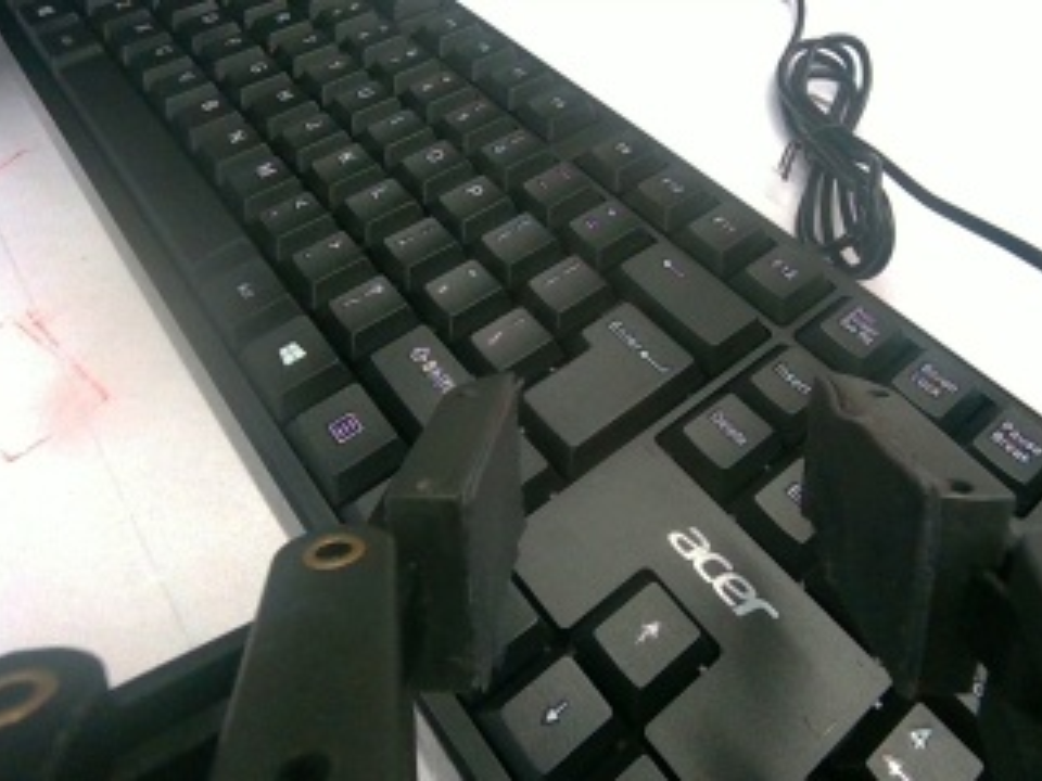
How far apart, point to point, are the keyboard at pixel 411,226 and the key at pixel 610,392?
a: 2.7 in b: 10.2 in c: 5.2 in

a

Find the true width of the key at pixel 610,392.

0.8 in

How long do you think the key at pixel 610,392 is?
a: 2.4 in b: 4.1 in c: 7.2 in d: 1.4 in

d

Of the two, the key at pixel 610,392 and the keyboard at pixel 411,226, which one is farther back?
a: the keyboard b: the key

a

